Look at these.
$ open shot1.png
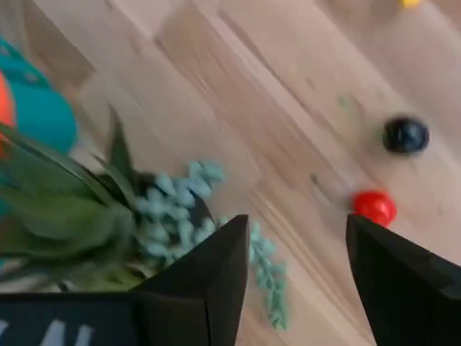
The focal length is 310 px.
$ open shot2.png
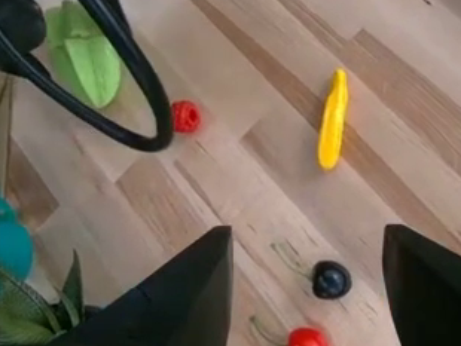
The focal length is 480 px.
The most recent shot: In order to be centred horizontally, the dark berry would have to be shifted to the left.
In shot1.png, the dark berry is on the right.
